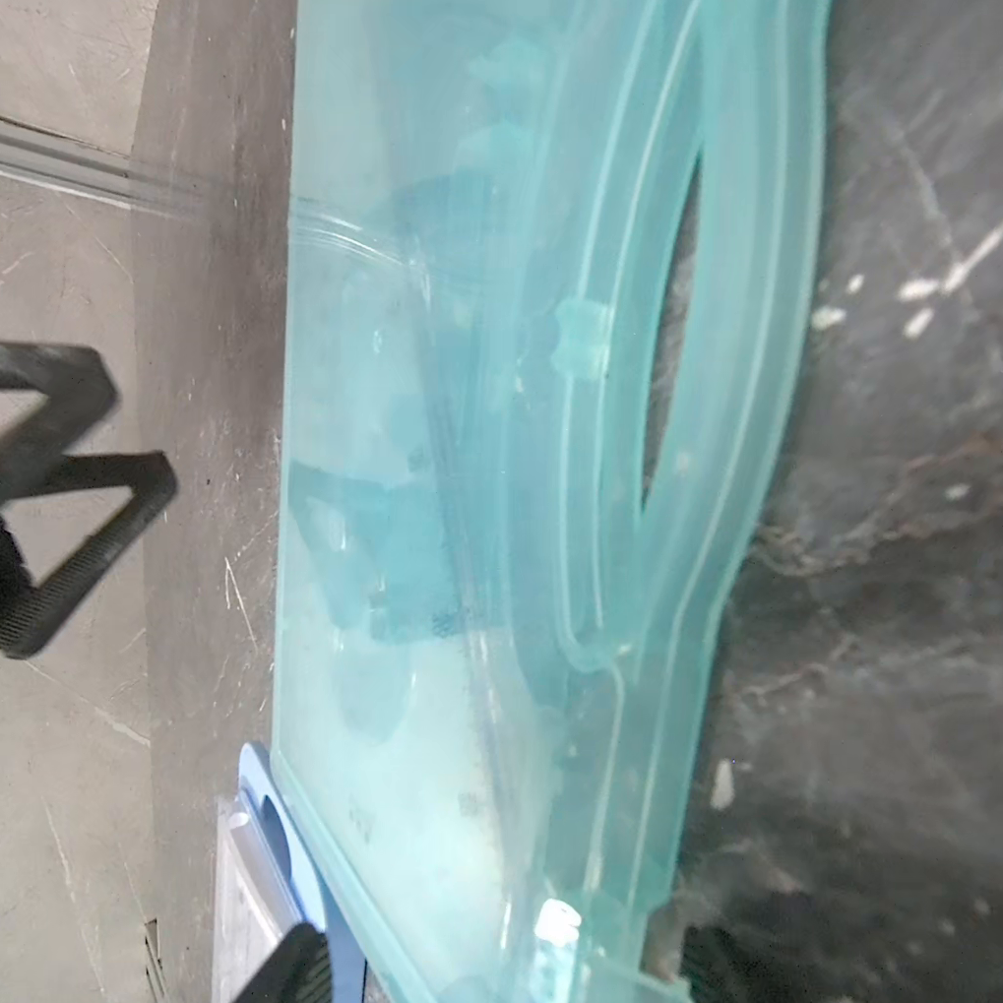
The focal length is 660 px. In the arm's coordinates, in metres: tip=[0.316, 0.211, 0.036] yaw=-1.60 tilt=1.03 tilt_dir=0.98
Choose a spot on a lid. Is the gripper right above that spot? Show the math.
Lid: at (532, 876)
Spot straight below the gripper: (622, 913)
Error right in the picture ~ -0.028 m
Error up in the picture ~ -0.005 m, after correcting for the viewing angle (in raw pixels, the point is above the landing spot)
Picture right, in the arm's axes = (cos(yaw), sin(yaw)) = (cos(-1.60), sin(-1.60)) = (-0.029, -1.000)
Picture up, in the arm's axes = (-sin(yaw), cos(yaw)) = (1.000, -0.029)
Move = error right * picture right + error up * picture up = -0.028 * (-0.029, -1.000) + (-0.005) * (1.000, -0.029) = (-0.004, 0.028) m
New position = tip + move = (0.316, 0.211) + (-0.004, 0.028) = (0.312, 0.239) m
Distance to move = sqrt((-0.004)**2 + 0.028**2) = 0.028 m
Lined up (within 0.02 m)? 0.028 >= 0.02, so no
